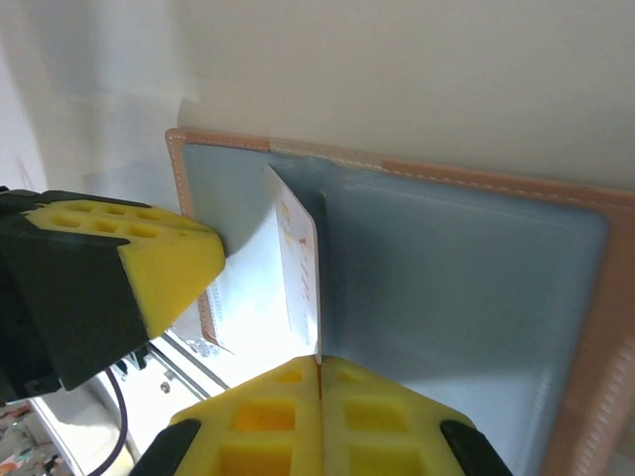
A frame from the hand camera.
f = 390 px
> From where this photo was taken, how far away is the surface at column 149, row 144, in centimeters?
I'd say 17.7 centimeters.
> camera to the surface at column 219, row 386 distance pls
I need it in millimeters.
Roughly 241 millimeters from the viewpoint.
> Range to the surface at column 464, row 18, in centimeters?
That's 7.4 centimeters.
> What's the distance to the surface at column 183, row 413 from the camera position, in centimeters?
About 6.5 centimeters.
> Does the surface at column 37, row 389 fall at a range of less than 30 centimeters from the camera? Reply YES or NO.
YES
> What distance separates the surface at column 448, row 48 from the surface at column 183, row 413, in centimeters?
8.5 centimeters or so.
